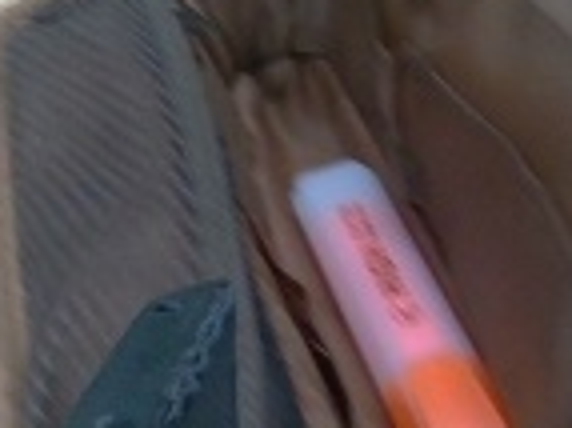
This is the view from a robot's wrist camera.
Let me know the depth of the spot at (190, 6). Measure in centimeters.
about 28.3 cm

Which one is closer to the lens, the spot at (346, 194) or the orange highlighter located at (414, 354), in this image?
the orange highlighter located at (414, 354)

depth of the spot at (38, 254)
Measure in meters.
about 0.199 m

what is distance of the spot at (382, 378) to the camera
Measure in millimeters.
about 197 mm

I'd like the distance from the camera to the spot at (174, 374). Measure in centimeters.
about 8.2 cm

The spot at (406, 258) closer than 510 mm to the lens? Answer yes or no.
yes

